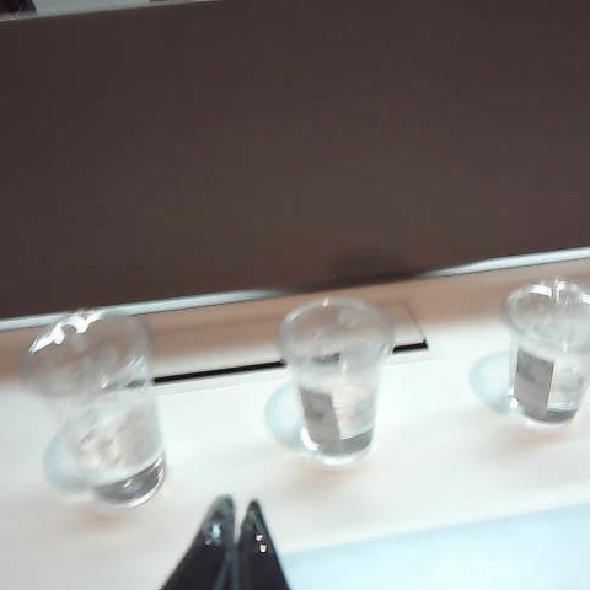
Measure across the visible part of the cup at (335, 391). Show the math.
True size ≈ 14.9 cm
Opposite edges: (335, 296), (335, 464)
Size in the image = 464 - 296 = 168 px
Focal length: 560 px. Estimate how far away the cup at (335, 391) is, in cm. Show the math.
Distance from the camera = focal length × true size / size in the image = 560 × 14.9 / 168 = 49.7 cm
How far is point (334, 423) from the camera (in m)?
0.456
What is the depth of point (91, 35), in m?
0.528
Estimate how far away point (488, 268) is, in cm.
74.9
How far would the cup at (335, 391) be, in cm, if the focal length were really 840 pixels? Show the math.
Distance from the camera = focal length × true size / size in the image = 840 × 14.9 / 168 = 74.5 cm
